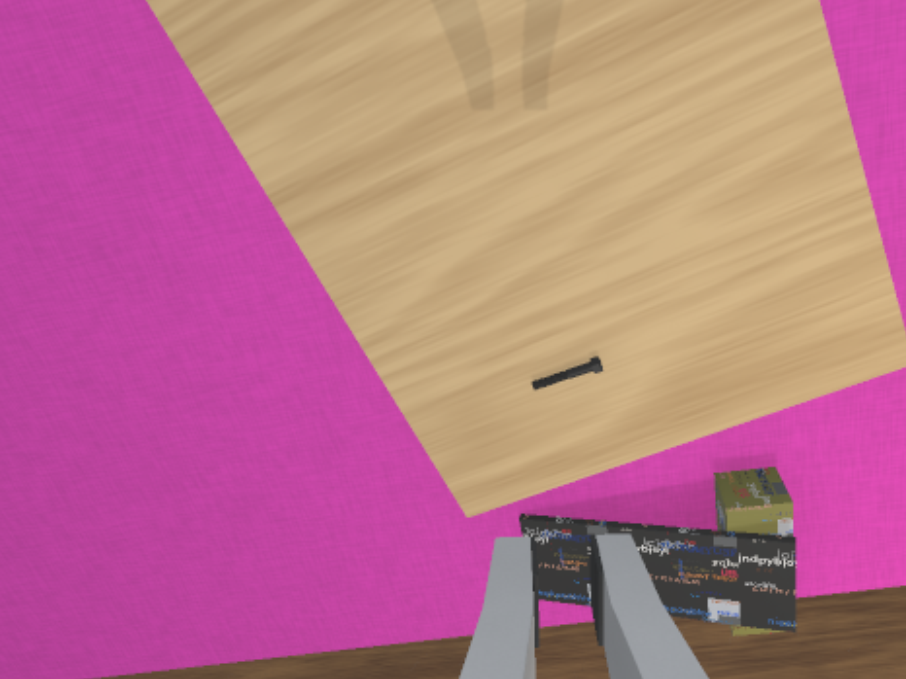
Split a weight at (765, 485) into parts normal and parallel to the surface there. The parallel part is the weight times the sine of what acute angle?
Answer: 90 deg.
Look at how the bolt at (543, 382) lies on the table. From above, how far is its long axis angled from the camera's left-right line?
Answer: 25 deg.
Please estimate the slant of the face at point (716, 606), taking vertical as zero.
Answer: 75 deg.
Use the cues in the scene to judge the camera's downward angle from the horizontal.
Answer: 63 deg.
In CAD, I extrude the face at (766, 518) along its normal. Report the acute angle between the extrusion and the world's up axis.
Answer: 0 deg.
